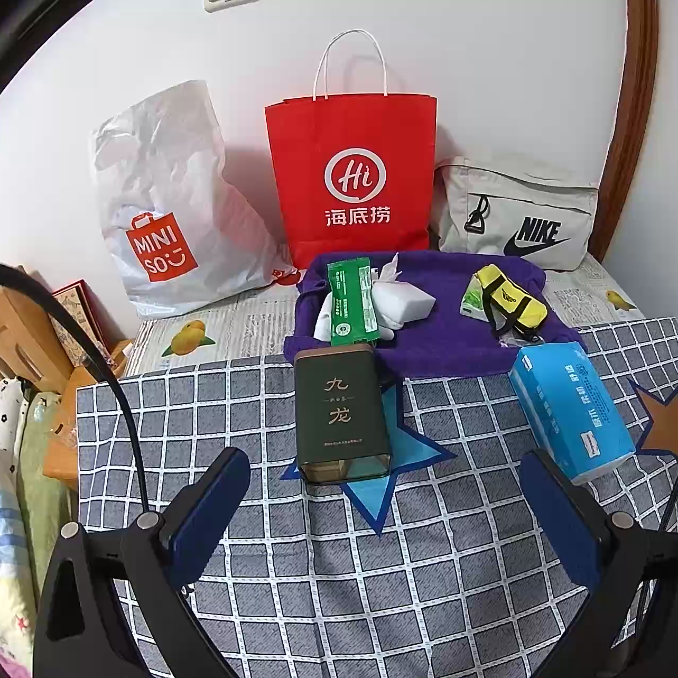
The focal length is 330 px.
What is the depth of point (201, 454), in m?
0.299
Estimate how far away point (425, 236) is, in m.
0.487
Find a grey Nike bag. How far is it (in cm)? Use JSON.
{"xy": [511, 206], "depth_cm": 45.3}
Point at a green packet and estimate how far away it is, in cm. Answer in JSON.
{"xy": [353, 316], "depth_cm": 37.0}
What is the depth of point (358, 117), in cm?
33.2
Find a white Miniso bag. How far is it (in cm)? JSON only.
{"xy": [185, 240], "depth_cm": 33.0}
